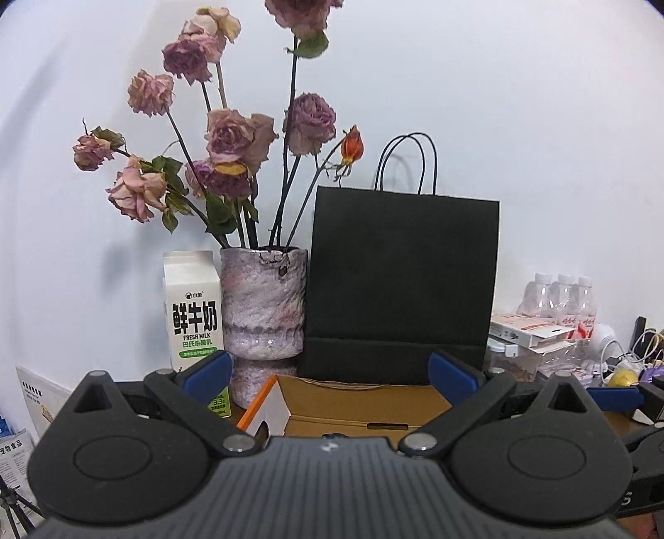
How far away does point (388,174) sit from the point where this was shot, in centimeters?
Point (388,174) is at a depth of 48.4 cm.
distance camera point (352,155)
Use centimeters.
The distance between the lens and point (352,155) is 26.9 cm.
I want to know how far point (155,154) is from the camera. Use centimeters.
The z-distance from the camera to point (155,154) is 49.2 cm.
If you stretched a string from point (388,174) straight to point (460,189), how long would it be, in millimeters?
The direct distance between point (388,174) and point (460,189) works out to 127 mm.
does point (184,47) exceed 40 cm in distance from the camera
No
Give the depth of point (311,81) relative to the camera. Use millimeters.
Point (311,81) is at a depth of 468 mm.
